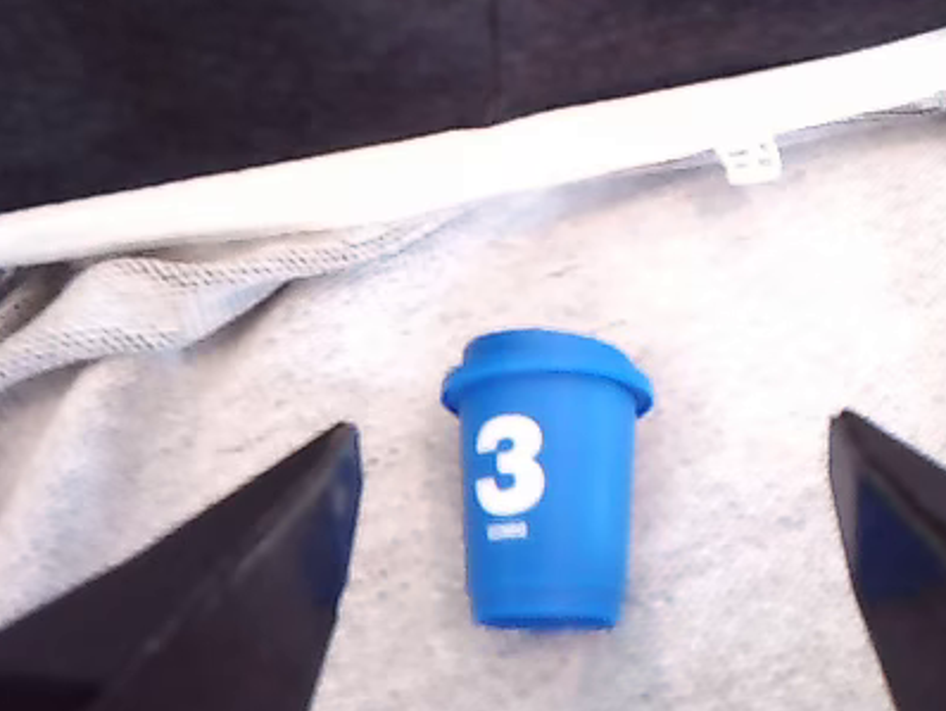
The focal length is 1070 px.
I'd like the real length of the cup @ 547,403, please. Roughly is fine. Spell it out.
five centimetres
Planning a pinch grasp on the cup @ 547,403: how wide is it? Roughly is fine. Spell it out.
three centimetres
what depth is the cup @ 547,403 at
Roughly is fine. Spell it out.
eighteen centimetres
